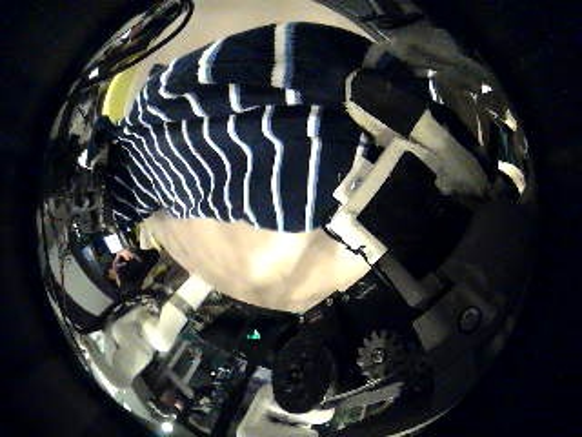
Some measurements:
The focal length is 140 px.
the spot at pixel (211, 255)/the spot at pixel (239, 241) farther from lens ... spot at pixel (211, 255)
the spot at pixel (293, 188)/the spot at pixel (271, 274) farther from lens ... spot at pixel (271, 274)
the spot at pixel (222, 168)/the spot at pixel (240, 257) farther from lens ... spot at pixel (240, 257)
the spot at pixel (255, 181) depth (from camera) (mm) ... 160
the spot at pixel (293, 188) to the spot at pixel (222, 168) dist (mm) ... 100
